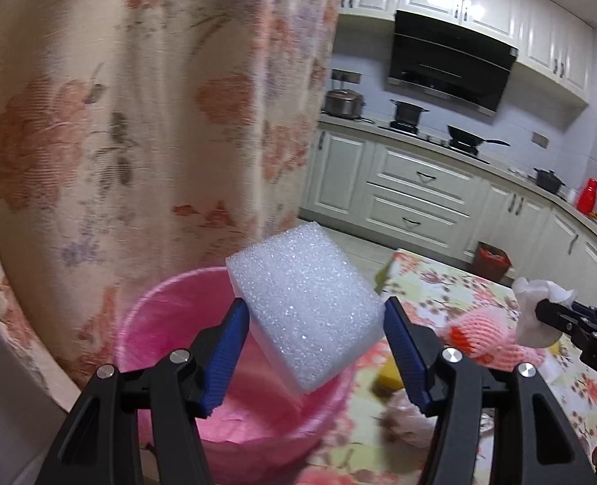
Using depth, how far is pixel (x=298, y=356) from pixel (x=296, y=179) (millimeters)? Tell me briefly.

Straight-line distance, pixel (x=298, y=356) to pixel (x=296, y=179): 552 mm.

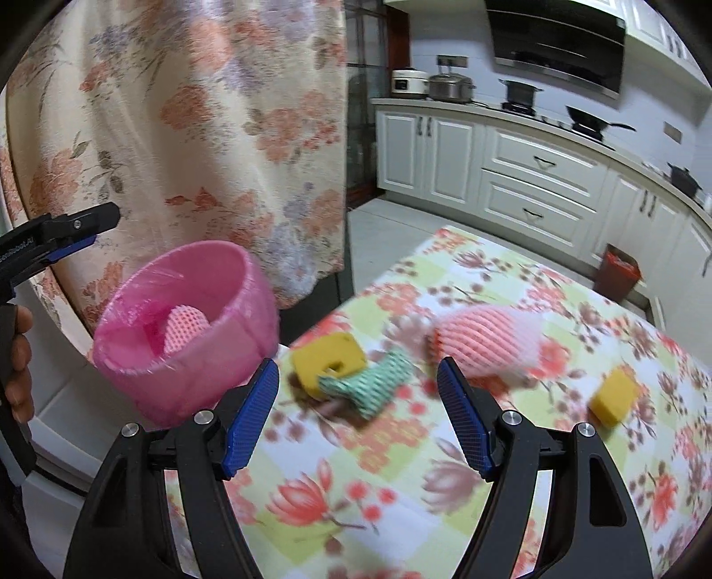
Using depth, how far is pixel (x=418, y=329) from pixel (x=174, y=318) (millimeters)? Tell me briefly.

Straight-line distance, pixel (x=418, y=329) to pixel (x=174, y=318): 352 mm.

